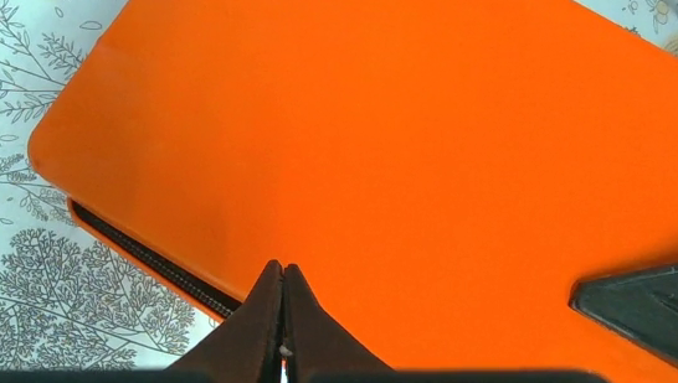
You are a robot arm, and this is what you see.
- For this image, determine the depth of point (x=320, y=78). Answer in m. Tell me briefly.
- 0.246 m.
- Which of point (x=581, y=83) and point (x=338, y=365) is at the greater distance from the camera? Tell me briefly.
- The farther one is point (x=581, y=83).
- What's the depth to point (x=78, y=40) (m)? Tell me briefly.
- I'd estimate 0.284 m.
